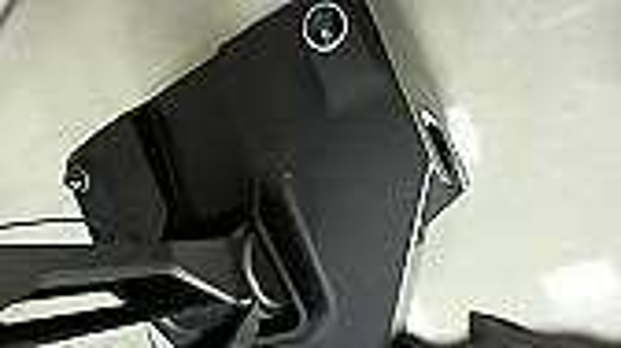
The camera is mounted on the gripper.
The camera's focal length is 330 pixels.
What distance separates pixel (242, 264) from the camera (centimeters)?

Approximately 40.6 centimeters.

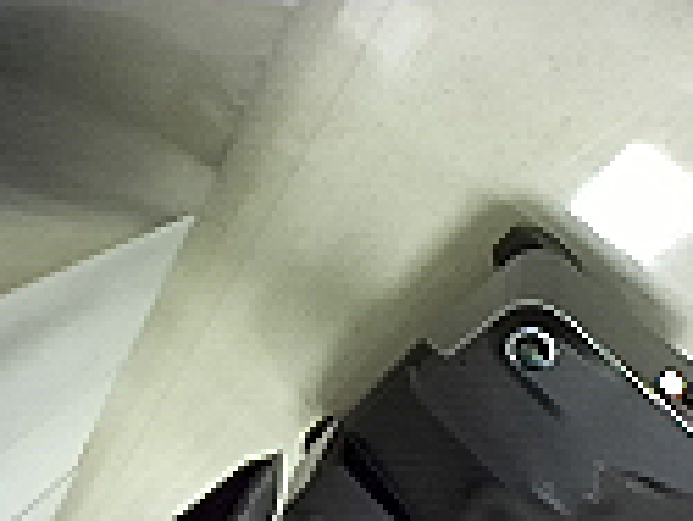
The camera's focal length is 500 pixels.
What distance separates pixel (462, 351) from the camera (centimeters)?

Approximately 63.5 centimeters.

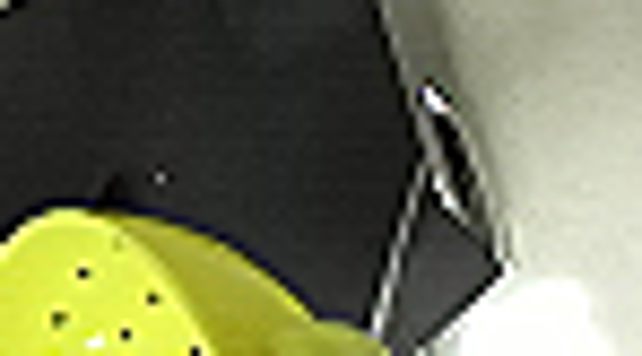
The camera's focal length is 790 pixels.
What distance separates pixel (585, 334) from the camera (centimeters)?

Approximately 73.5 centimeters.

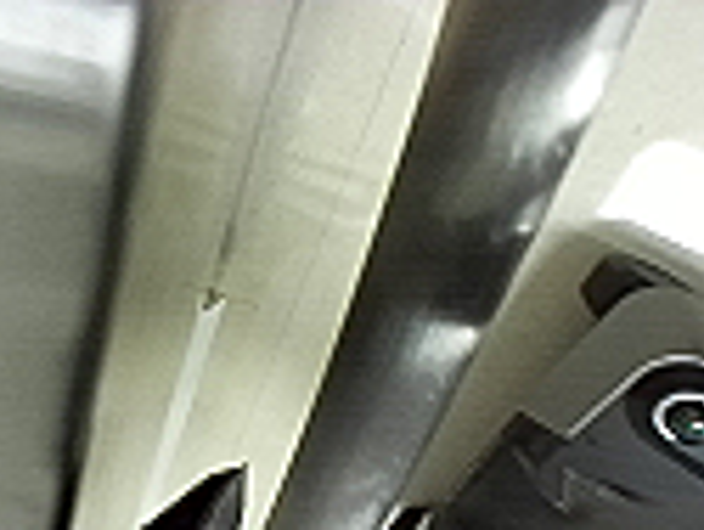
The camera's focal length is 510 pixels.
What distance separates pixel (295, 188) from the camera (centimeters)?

Approximately 86.0 centimeters.

